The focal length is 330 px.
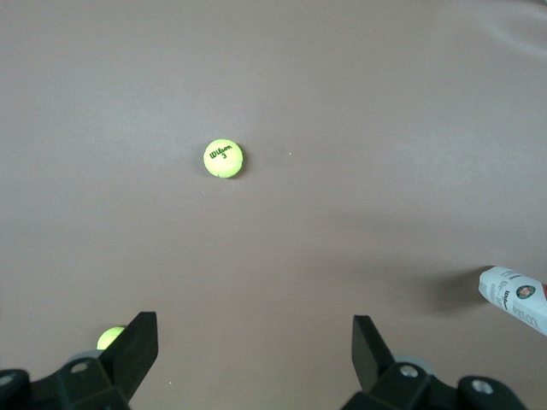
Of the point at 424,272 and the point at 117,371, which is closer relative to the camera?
the point at 117,371

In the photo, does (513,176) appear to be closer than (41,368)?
Yes

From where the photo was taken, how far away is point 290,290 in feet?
2.16

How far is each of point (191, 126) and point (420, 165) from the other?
44.1 centimetres

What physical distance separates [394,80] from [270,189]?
1.006 ft

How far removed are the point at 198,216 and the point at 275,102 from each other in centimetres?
26.2

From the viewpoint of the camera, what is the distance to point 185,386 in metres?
0.68

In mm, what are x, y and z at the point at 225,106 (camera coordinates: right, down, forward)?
(-95, -192, 619)

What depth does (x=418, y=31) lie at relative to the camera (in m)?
0.60

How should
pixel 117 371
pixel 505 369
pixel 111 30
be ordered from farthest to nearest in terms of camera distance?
pixel 505 369
pixel 111 30
pixel 117 371

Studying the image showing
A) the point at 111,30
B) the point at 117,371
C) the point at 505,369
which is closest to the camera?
the point at 117,371

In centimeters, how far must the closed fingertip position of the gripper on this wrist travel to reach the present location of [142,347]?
5.4

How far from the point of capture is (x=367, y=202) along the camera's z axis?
638mm

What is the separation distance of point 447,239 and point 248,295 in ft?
1.34

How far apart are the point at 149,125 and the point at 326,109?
336mm

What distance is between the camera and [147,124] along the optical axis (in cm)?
62.4

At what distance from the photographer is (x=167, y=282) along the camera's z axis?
0.66 metres

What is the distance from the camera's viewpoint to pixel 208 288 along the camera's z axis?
0.66m

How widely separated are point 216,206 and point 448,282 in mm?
482

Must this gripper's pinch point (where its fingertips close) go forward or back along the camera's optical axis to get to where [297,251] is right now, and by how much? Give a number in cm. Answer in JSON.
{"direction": "forward", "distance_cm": 48.6}

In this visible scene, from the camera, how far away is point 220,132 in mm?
625

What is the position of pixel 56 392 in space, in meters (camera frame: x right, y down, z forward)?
(-0.066, 0.056, 0.100)

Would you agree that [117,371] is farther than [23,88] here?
No

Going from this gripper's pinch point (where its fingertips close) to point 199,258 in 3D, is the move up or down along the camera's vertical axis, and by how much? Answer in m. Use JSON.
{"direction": "down", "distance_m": 0.036}

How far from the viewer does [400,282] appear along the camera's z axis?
65.6 cm

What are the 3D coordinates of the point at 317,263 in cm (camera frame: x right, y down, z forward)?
(8.1, 10.8, 65.2)

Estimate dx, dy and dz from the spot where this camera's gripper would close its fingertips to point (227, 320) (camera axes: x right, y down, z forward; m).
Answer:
(-0.087, 0.164, 0.502)
